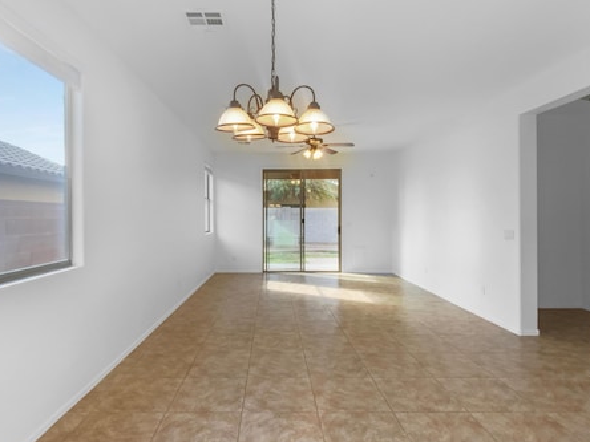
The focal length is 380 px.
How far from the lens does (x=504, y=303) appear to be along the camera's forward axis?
4789 millimetres

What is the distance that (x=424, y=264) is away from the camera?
7.36 m

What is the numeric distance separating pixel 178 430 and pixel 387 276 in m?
6.90

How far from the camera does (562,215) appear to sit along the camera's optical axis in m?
5.82

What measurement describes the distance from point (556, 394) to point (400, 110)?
389 cm

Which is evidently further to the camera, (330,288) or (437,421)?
(330,288)

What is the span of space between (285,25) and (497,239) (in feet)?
12.2

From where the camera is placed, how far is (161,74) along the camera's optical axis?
13.0 feet

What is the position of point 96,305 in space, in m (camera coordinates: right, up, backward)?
(-1.65, -0.70, -3.08)

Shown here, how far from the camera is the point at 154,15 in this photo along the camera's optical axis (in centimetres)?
280

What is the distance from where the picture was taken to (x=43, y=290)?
7.79 feet

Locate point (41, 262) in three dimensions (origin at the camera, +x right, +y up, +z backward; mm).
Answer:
(-1728, -280, -2524)

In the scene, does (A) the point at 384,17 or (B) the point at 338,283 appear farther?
(B) the point at 338,283

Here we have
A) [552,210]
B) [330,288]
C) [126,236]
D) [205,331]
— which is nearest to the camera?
[126,236]

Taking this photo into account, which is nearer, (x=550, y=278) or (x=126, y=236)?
(x=126, y=236)

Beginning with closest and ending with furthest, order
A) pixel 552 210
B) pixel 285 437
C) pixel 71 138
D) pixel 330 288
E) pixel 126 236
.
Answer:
pixel 285 437
pixel 71 138
pixel 126 236
pixel 552 210
pixel 330 288

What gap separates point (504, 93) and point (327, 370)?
3.88 meters

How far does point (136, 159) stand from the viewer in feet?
13.1

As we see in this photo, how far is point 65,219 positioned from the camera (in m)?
2.81

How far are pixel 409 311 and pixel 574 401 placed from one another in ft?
8.96

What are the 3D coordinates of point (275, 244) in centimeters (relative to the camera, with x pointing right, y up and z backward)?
(-49, -58, -923)

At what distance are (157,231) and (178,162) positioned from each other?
146 centimetres

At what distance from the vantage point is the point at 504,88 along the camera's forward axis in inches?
179
